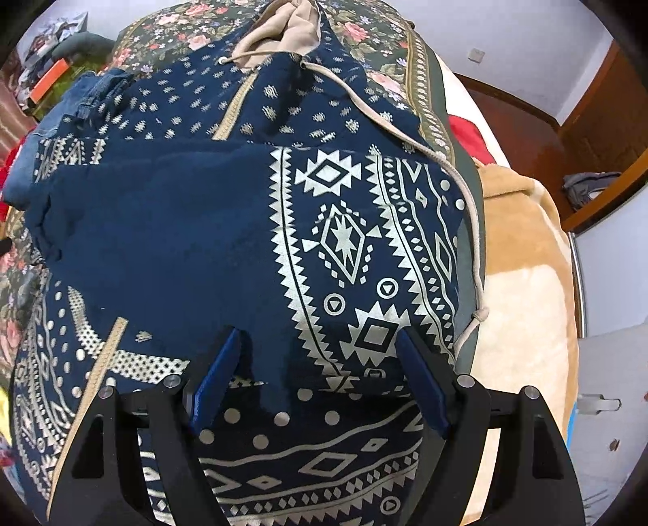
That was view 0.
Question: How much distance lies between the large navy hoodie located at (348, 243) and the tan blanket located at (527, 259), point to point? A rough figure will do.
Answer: ~14 centimeters

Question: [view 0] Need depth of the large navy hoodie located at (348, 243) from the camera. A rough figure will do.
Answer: ~13 centimeters

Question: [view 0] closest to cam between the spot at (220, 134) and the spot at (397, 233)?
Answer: The spot at (397, 233)

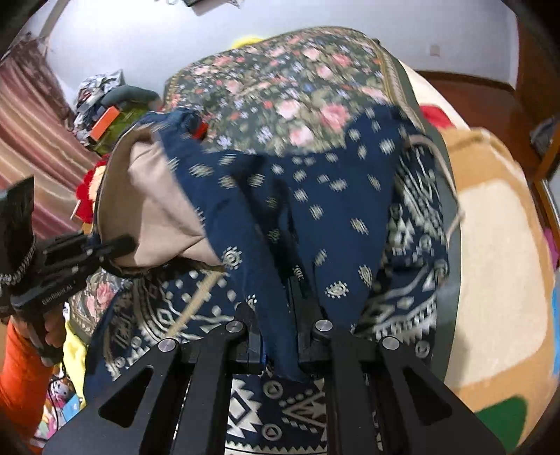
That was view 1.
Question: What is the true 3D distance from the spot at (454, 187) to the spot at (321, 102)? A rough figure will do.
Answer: ~23 centimeters

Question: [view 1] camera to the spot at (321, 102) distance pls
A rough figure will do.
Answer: ~29 centimeters

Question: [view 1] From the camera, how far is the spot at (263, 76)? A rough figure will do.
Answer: ~43 centimeters

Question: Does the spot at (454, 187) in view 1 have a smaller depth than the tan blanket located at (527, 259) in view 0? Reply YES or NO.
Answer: NO

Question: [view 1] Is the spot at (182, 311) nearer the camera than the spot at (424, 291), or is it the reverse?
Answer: The spot at (424, 291)

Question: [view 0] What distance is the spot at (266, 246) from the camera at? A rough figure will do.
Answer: ~14 centimeters

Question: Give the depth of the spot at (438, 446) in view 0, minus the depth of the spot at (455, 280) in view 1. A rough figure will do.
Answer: -2 centimeters

